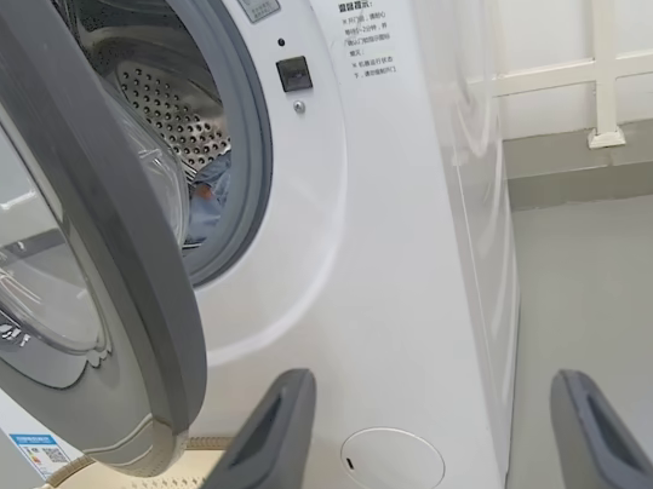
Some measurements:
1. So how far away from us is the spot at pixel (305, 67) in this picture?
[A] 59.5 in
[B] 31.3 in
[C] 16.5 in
[C] 16.5 in
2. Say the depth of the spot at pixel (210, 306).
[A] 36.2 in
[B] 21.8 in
[B] 21.8 in
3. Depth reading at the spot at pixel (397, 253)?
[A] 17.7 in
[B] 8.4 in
[A] 17.7 in
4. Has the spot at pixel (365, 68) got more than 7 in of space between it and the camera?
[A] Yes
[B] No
[A] Yes
